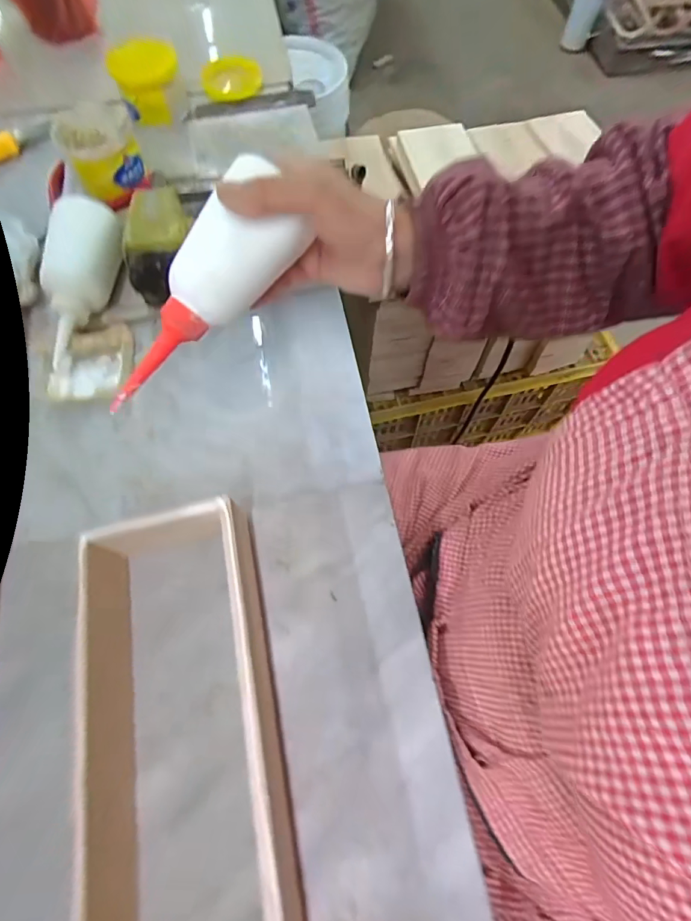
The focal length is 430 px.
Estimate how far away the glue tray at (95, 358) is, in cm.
39.7
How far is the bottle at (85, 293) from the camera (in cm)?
40.1
